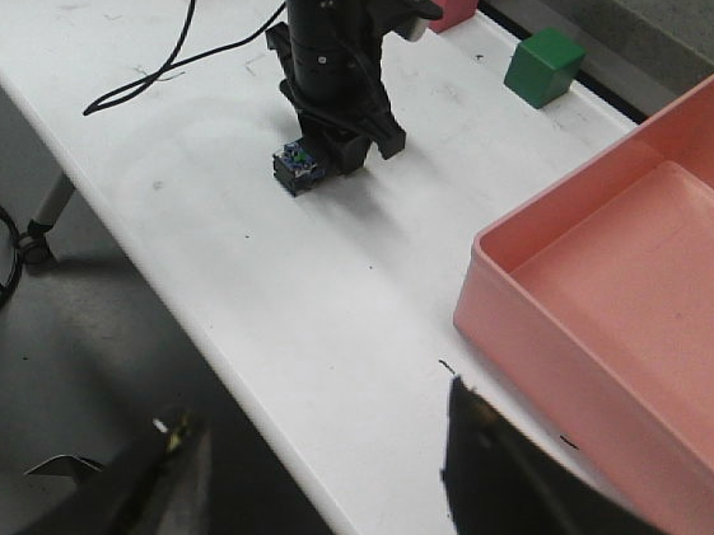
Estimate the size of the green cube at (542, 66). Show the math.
True span ≈ 6.4 cm
Edge pixels: (516, 49), (569, 84)
Apparent span = sqrt((569 - 516)^2 + (84 - 49)^2) = 64 px
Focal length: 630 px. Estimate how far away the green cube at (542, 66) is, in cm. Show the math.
Distance from the camera = focal length * true span / apparent span = 630 * 6.4 / 64 = 63.0 cm
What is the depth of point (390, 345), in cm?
47.4
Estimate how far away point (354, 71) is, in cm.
45.1
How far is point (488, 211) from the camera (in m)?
0.551
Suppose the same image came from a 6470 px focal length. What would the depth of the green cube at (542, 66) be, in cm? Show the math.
Distance from the camera = focal length * true span / apparent span = 6470 * 6.4 / 64 = 647.0 cm
